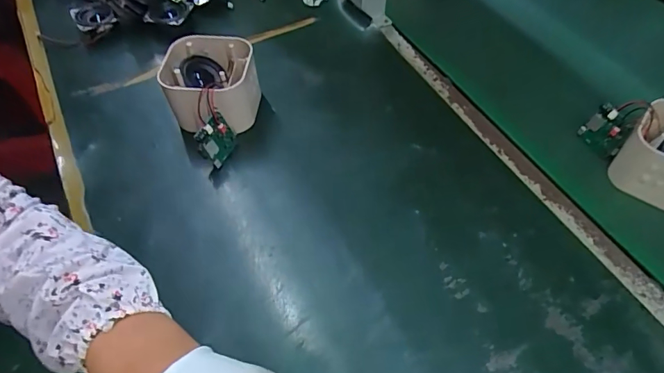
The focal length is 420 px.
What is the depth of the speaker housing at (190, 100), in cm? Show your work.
Opposite edges: (157, 83), (259, 83)
Actual span: about 10.9 cm
Span in pixels = 259 - 157 = 102 px
Distance = focal length * actual span / span in pixels = 420 * 10.9 / 102 = 44.9 cm
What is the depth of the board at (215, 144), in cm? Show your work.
Opposite edges: (203, 125), (229, 157)
Actual span: about 4.2 cm
Span in pixels = sqrt((229 - 203)^2 + (157 - 125)^2) = 41 px
Distance = focal length * actual span / span in pixels = 420 * 4.2 / 41 = 43.0 cm
